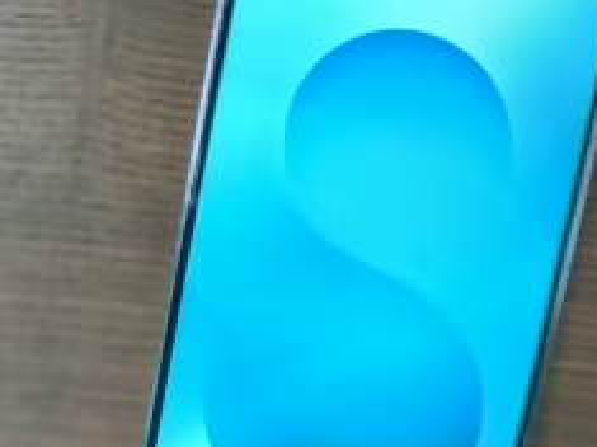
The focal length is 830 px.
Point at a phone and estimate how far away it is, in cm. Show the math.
Pixel: (420, 16)
Opposite edges: (180, 234), (557, 309)
Span in the image = sqrt((557 - 180)^2 + (309 - 234)^2) = 384 px
Physical span: about 7.1 cm
Distance from the camera = focal length * physical span / span in the image = 830 * 7.1 / 384 = 15.3 cm
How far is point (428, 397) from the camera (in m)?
0.153
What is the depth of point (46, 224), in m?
0.151
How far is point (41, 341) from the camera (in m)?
0.153
